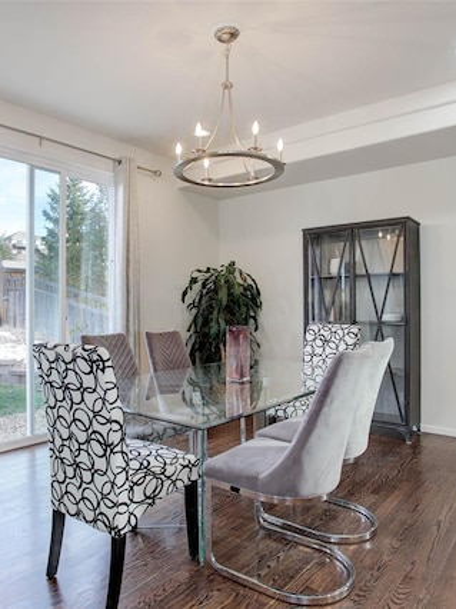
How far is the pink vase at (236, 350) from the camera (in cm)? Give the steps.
Endpoints: (239, 325), (237, 382)
Real size ≈ 33.7 cm
Apparent size = sqrt((239 - 237)^2 + (382 - 325)^2) = 57 px
Focal length ≈ 460 px
Distance from the camera = focal length * real size / apparent size = 460 * 33.7 / 57 = 272.0 cm
